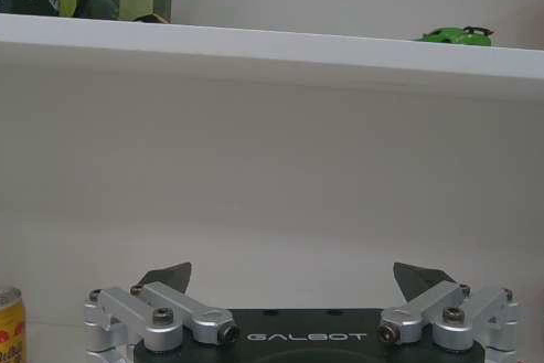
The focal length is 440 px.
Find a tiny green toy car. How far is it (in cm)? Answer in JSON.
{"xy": [469, 35], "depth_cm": 32.5}
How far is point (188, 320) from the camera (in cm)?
12.4
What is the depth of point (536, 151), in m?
0.517
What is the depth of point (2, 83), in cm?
52.2
